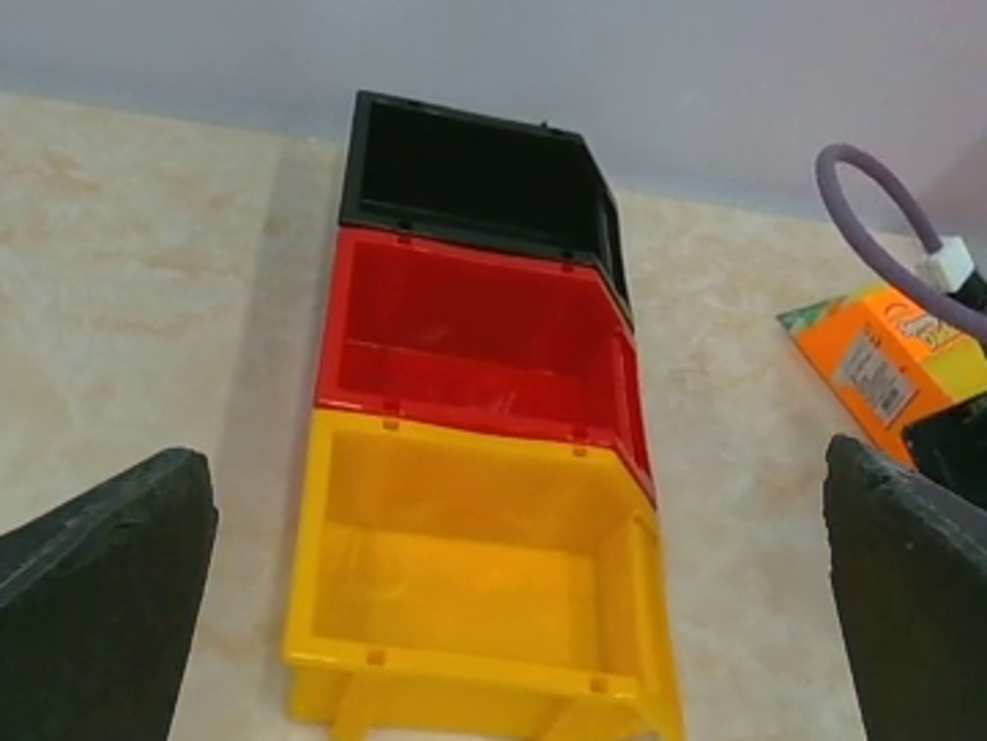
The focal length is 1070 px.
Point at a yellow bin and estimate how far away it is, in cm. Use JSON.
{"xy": [477, 583], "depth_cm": 51.9}
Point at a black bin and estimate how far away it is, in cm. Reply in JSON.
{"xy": [466, 179], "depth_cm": 67.4}
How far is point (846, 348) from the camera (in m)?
0.665
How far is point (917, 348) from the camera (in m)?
0.631
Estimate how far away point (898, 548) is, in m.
0.118
